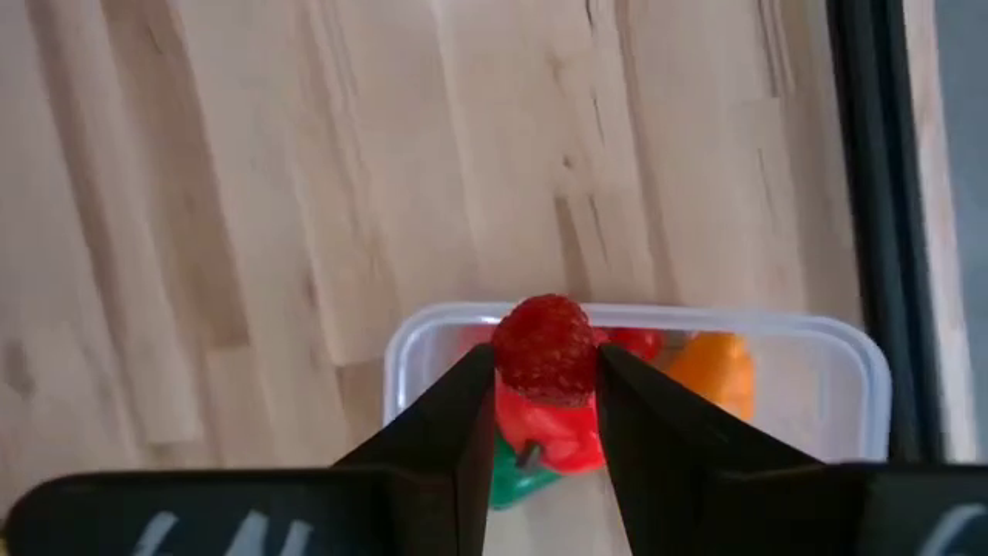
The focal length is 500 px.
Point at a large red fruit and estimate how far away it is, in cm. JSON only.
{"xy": [544, 342], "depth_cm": 10.6}
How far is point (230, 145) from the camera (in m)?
0.27
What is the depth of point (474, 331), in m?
0.26
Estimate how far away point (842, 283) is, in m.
0.25
